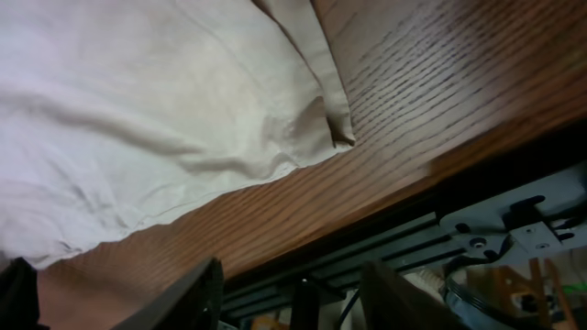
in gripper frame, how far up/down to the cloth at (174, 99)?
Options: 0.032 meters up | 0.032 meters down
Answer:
0.032 meters up
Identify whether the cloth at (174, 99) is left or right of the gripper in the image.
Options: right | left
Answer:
left
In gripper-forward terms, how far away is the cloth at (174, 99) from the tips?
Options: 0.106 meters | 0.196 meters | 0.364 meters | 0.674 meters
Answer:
0.106 meters
